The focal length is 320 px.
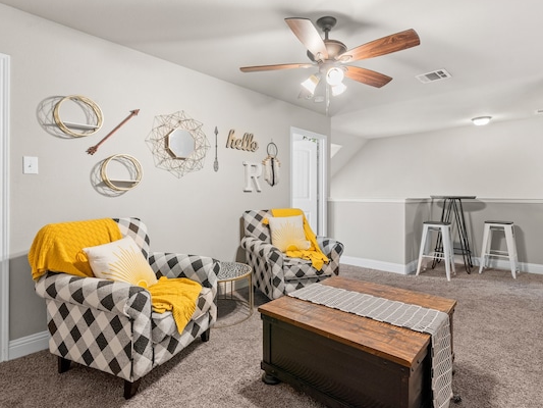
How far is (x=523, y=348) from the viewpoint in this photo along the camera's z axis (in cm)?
212

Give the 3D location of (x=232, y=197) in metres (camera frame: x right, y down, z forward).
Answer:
(-0.42, -0.07, 3.49)

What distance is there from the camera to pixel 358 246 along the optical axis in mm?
4656

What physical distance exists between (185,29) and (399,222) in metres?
3.37

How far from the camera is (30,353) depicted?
218cm

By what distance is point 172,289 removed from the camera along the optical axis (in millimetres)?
2048

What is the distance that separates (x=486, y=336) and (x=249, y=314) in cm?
186

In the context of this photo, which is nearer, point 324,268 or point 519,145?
point 324,268

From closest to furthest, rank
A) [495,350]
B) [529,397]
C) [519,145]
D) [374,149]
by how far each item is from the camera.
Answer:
1. [529,397]
2. [495,350]
3. [519,145]
4. [374,149]

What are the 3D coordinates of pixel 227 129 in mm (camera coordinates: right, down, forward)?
(-463, -800, 3408)

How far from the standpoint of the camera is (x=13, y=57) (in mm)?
2106

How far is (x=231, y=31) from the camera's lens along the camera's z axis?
2.36 m

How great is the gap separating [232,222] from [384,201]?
7.13 ft

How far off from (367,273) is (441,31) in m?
2.91

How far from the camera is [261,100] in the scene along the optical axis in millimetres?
3767

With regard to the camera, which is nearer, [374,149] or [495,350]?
[495,350]

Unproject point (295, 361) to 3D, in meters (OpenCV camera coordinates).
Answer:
(0.13, 0.82, 1.65)

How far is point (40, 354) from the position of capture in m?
2.18

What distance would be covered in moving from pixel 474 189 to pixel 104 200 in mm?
5651

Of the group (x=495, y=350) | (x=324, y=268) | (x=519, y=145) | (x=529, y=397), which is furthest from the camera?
(x=519, y=145)

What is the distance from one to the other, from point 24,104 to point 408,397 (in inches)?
108

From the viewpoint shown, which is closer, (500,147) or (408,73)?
(408,73)

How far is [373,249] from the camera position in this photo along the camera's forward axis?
4.49 metres
